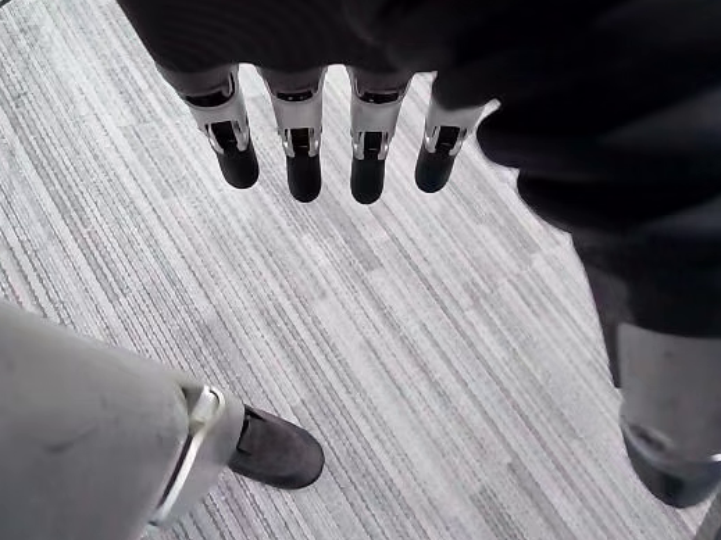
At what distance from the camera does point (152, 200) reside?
55.1 cm

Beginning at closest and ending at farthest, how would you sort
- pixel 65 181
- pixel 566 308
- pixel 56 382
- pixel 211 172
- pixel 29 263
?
pixel 56 382 → pixel 29 263 → pixel 65 181 → pixel 211 172 → pixel 566 308

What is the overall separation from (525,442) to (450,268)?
26.8 centimetres

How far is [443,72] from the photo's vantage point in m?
0.07

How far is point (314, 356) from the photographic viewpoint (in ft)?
1.74

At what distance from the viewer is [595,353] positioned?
0.69 meters

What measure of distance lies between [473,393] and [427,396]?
70 millimetres

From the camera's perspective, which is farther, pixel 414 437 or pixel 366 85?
pixel 414 437

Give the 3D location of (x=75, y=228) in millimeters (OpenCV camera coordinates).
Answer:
(-336, -49, 503)

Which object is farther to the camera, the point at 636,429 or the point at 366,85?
the point at 366,85

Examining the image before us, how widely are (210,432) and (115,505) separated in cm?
5.6

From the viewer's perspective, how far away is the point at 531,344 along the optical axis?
0.65 metres

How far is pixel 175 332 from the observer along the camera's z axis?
0.49 metres

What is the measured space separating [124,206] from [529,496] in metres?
0.63

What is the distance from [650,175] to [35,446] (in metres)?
0.14

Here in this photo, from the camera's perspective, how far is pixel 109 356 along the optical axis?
13.9cm

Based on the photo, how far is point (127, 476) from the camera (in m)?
0.13

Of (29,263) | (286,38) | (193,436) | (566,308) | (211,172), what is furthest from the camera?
(566,308)

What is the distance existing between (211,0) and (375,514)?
511 mm

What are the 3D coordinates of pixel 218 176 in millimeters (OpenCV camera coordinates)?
(-197, -129, 601)

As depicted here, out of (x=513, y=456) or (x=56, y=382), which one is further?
(x=513, y=456)

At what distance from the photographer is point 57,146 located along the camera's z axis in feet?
1.78

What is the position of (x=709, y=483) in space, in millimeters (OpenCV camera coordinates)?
(80, 49, 96)
